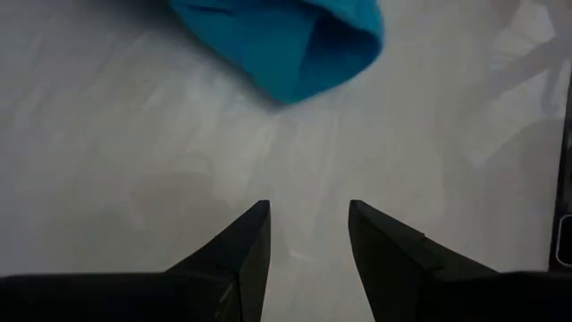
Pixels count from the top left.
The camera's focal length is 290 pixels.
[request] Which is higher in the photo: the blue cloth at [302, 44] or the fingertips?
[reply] The blue cloth at [302, 44].
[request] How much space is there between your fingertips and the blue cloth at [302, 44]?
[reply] ~9.1 cm.
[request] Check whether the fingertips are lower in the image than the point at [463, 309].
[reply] No.
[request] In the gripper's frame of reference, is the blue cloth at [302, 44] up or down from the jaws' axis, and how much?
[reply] 6.2 cm up.
